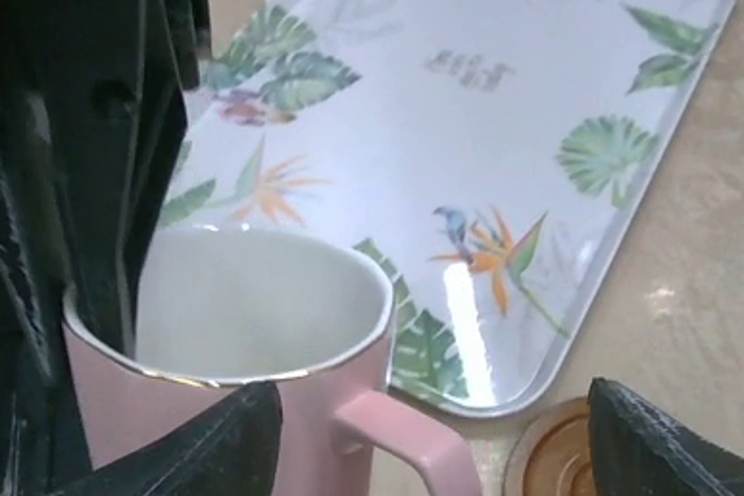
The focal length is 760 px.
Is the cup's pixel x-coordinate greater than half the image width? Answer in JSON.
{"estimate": "no"}
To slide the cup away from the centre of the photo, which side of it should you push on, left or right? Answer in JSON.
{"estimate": "right"}
